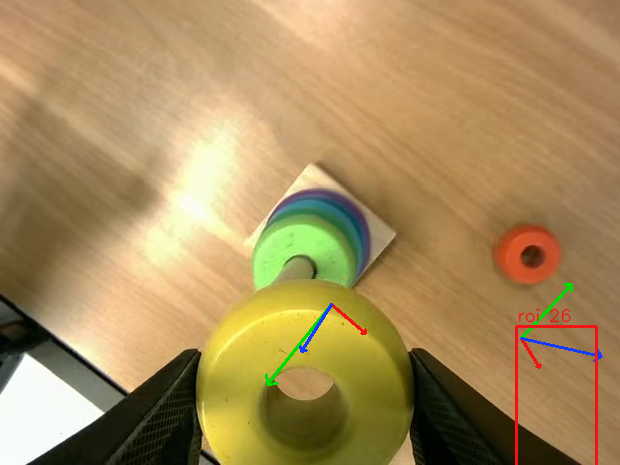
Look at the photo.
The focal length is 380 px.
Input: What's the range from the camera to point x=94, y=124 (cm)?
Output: 31.3 cm.
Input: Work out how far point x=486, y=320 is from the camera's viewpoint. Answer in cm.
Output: 30.0 cm.
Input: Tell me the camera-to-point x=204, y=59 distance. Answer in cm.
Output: 29.5 cm.
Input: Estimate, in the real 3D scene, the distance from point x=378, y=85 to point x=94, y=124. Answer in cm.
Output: 23.5 cm.
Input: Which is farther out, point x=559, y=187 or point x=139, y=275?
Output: Point x=139, y=275.
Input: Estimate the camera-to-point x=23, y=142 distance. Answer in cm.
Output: 32.3 cm.
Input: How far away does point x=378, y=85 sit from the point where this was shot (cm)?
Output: 28.2 cm.
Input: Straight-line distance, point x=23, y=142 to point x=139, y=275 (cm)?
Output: 15.3 cm.
